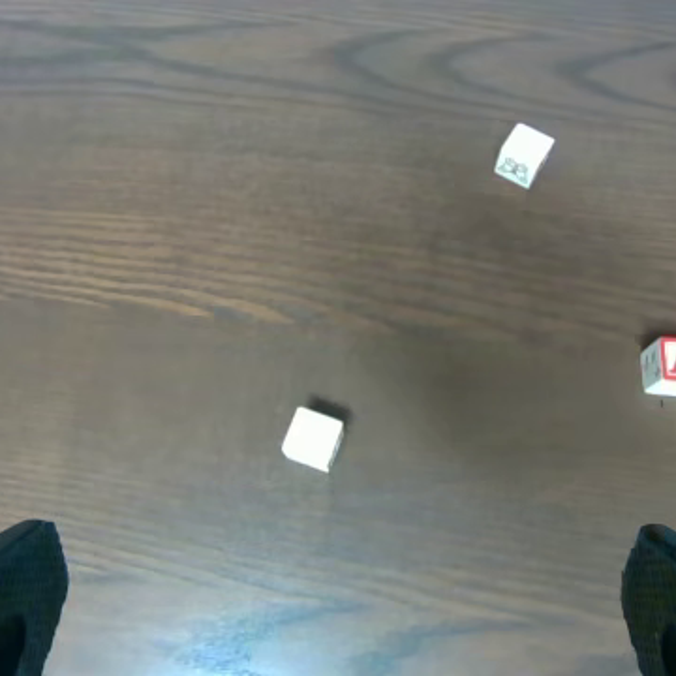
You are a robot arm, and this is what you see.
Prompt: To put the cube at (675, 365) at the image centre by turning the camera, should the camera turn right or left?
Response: Right

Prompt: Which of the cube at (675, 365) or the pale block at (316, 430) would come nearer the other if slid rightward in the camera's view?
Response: The pale block

